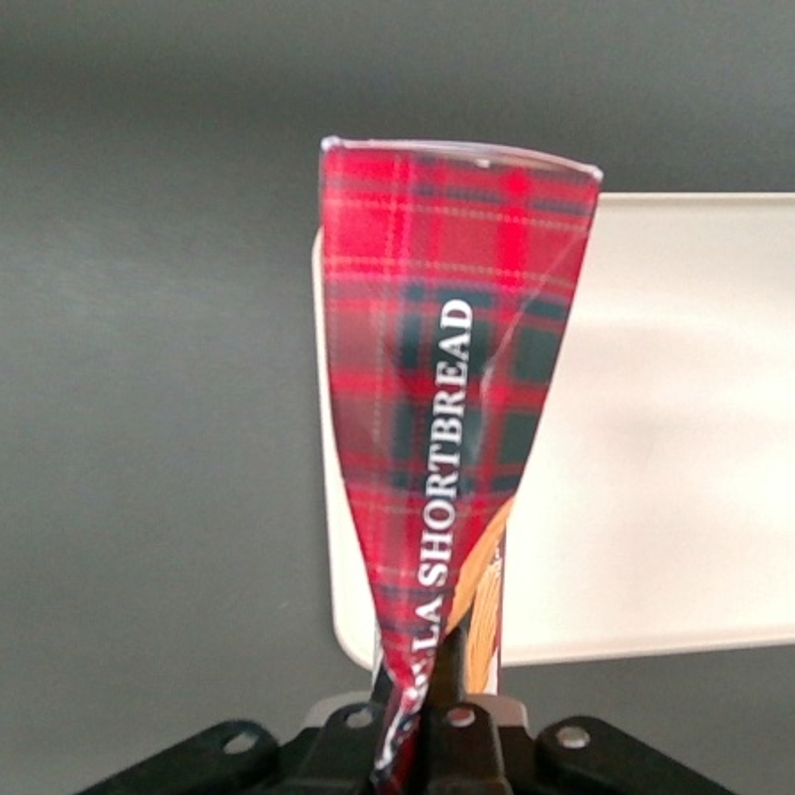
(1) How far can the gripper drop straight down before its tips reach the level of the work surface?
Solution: 23.1 centimetres
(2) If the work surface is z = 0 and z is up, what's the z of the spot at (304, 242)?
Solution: 0.0 centimetres
